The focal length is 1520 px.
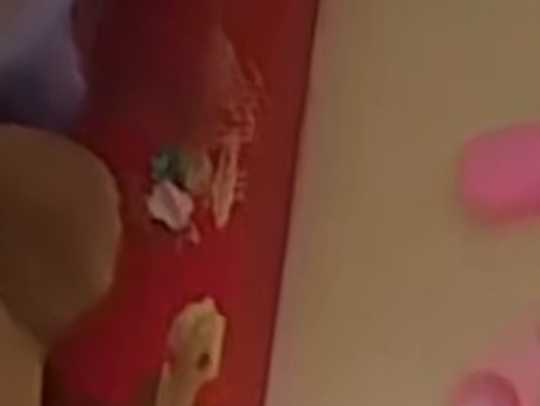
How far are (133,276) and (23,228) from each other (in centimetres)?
6.8

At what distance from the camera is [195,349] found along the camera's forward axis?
18.12 inches

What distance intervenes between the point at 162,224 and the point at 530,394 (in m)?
0.14

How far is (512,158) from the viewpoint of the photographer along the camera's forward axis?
542 mm

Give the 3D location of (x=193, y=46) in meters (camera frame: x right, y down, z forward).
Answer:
(-0.027, -0.055, 0.537)

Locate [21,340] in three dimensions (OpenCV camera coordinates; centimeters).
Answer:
(-6.6, 3.6, 41.4)

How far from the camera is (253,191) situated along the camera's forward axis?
0.49 meters

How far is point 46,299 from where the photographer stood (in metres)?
0.42

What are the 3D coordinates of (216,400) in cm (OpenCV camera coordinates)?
(-1.6, 5.8, 45.6)

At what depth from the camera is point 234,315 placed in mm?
482

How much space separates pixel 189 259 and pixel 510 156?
0.432ft

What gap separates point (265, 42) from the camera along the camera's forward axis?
1.791 feet

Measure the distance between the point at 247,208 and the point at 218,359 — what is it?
5.5cm

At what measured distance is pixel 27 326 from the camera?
417 mm

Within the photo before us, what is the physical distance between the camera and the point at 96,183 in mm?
422

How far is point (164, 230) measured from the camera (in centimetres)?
47.8
